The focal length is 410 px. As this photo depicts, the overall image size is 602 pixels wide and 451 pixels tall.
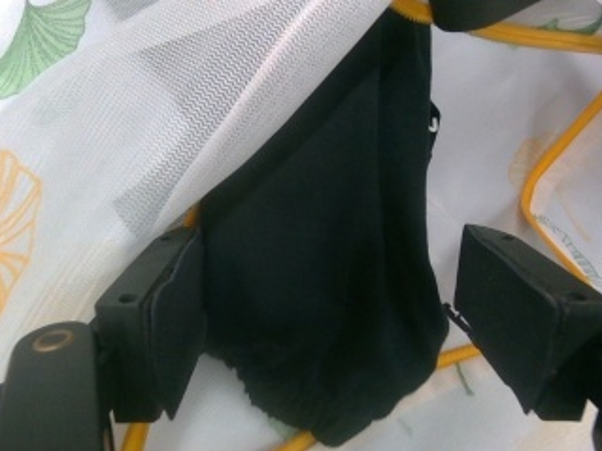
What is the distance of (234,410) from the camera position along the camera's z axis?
0.475 feet

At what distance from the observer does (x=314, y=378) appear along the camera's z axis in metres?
0.122

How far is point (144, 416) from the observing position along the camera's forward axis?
0.069 metres

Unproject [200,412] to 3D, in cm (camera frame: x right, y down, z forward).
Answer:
(-3.5, 6.5, 14.2)

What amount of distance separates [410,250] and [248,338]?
0.177 feet

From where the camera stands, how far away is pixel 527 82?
225mm

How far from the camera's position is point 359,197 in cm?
10.8

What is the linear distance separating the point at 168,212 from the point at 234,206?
22 mm

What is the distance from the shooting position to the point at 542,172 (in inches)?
8.27

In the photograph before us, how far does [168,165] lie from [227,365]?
0.088 meters

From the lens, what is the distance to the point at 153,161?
0.083 m

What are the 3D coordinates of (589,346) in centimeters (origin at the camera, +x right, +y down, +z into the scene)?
(4.8, 2.0, 6.8)

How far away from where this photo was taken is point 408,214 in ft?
0.395

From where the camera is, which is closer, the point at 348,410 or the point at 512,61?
the point at 348,410

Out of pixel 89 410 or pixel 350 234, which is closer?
pixel 89 410

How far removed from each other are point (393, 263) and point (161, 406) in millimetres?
76

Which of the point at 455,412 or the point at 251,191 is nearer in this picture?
the point at 251,191

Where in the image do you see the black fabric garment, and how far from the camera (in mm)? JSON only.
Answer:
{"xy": [327, 283], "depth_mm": 113}
